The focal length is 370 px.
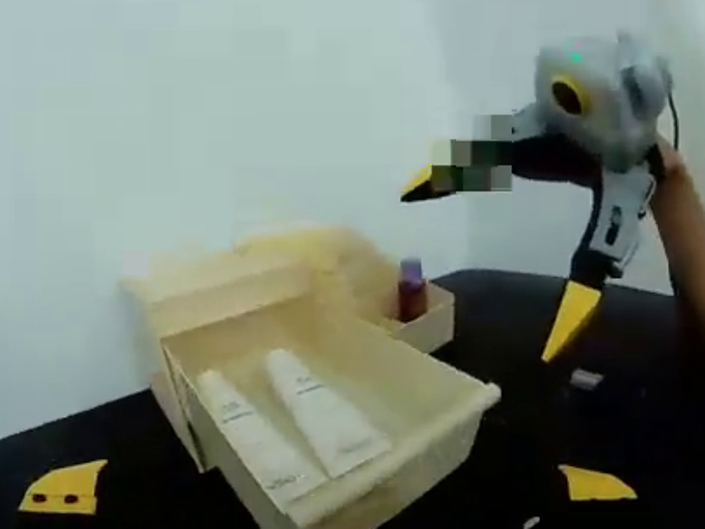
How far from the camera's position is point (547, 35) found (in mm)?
576

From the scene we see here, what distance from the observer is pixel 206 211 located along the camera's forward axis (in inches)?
17.42

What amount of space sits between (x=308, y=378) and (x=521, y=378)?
0.24 meters

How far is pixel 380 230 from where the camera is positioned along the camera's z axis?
654 millimetres

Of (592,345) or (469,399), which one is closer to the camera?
(469,399)

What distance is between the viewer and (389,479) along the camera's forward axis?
0.13m

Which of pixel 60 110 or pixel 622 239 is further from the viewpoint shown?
pixel 60 110

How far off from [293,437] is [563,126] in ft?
0.84

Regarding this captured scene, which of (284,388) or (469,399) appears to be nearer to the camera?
(469,399)

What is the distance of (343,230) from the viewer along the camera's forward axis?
22.95 inches

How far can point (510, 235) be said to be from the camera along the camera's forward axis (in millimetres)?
767

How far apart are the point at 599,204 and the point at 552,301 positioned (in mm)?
440

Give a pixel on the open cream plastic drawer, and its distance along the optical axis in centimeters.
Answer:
(430, 449), 14.6 centimeters

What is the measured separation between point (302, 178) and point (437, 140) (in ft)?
1.18

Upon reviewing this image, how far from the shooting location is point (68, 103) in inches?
12.03

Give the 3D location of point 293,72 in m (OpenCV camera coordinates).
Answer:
(-0.084, -0.297, 0.507)

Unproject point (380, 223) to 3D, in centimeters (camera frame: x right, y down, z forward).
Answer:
(5.0, -7.3, 65.2)

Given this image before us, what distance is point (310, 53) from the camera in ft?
1.71
